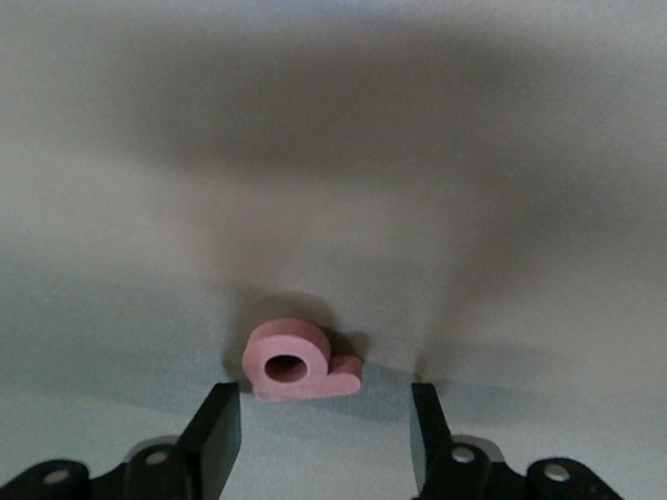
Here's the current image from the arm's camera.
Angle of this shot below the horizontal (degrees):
61 deg
